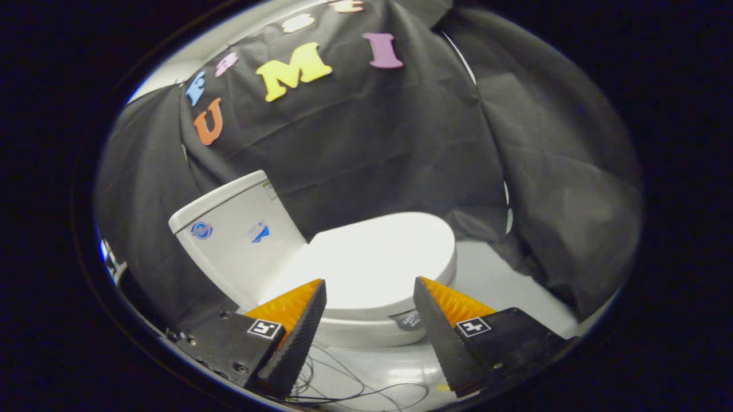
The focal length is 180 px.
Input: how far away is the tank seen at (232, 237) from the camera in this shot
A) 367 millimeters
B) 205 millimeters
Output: A
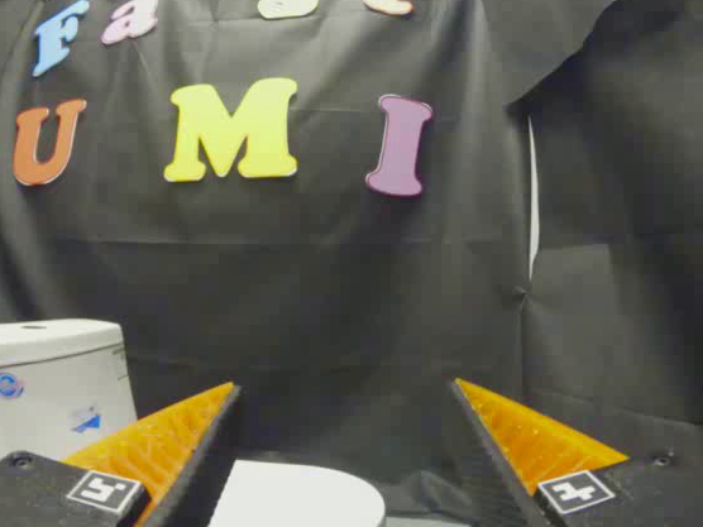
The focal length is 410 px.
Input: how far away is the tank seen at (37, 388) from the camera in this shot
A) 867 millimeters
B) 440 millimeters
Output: B
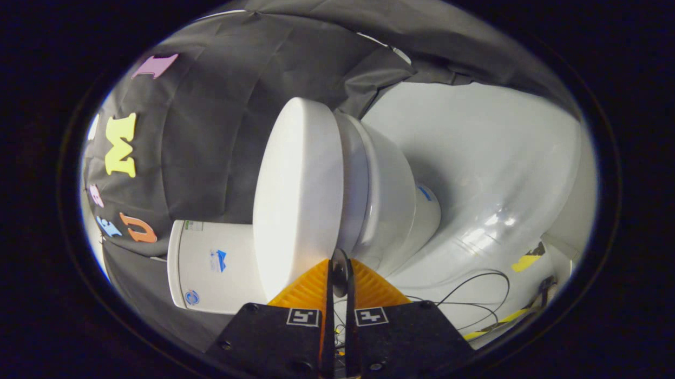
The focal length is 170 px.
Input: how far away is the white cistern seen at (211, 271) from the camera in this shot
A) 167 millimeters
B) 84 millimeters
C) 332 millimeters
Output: C
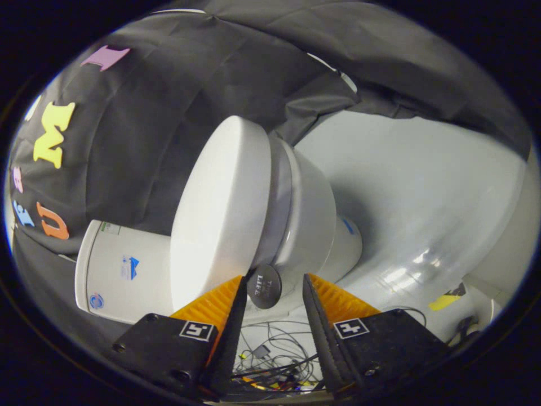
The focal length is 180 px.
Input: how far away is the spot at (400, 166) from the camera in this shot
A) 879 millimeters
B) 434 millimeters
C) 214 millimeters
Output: B
